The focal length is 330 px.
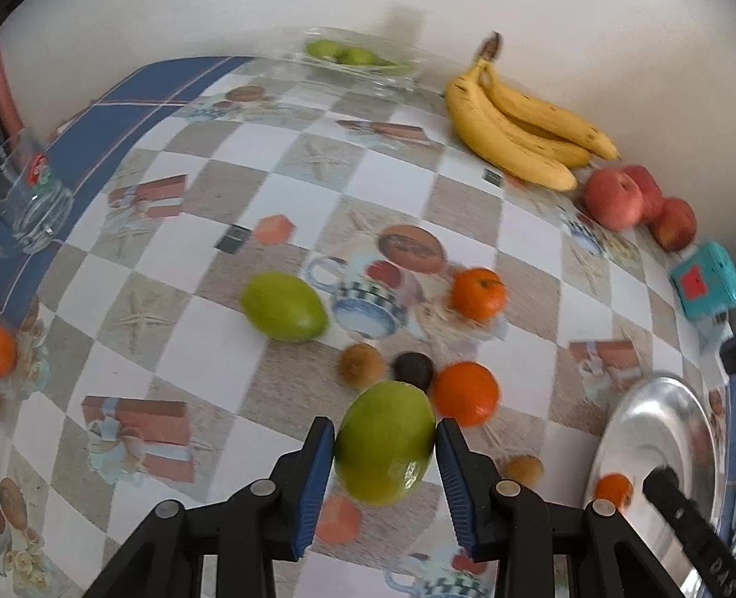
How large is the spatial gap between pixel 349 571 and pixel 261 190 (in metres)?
0.28

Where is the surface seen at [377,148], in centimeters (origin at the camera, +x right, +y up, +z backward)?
(0.7, 14.4, -29.0)

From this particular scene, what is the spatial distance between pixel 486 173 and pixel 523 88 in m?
0.18

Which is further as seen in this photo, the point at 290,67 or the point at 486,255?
the point at 290,67

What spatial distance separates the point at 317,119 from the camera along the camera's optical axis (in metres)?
0.31

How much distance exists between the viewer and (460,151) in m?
0.31

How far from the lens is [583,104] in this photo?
30.8cm

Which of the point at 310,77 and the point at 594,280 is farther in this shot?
the point at 310,77

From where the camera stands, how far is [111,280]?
0.670ft

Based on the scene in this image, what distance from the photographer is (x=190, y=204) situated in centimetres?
24.1

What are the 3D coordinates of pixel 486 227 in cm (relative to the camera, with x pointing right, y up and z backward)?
(9.9, 6.3, -26.3)

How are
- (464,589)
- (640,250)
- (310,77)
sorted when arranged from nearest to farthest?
(464,589) → (640,250) → (310,77)

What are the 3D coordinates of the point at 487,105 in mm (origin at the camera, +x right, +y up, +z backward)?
(127, 217, -300)

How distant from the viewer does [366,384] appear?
17.9 cm

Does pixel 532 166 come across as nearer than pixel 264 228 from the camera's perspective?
No

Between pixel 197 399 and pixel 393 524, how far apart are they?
0.461ft

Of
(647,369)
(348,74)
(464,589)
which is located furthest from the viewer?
(348,74)

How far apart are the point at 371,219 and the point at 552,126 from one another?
0.25 meters

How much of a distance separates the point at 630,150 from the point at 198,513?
55.6cm

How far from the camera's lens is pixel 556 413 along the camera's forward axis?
0.20m

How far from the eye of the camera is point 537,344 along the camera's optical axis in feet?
0.73

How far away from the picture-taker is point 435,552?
0.15 metres

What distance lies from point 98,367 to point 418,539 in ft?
0.81
